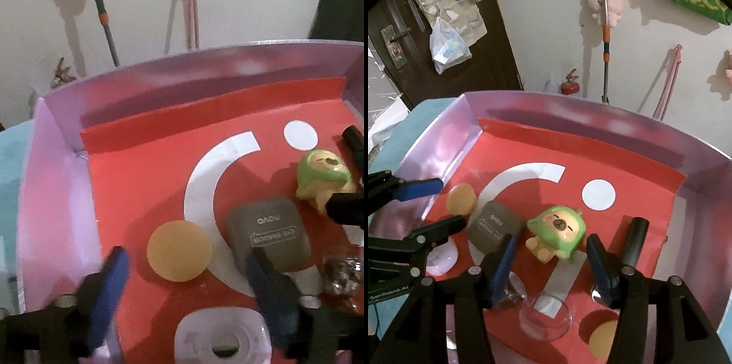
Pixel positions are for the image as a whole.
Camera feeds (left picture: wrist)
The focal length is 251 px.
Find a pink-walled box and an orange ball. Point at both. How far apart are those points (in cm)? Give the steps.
Pink-walled box: at (54, 189), depth ≈ 14.3 cm
Orange ball: at (179, 250), depth ≈ 14.4 cm
Offset across the image ≈ 8.8 cm
Depth offset = 14.4 − 14.3 = 0.1 cm
Total distance = √(offset across the image² + depth offset²) = √(8.8² + 0.1²) = 8.8 cm
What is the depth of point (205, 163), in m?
0.191
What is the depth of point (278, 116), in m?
0.209
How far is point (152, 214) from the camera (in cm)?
17.3
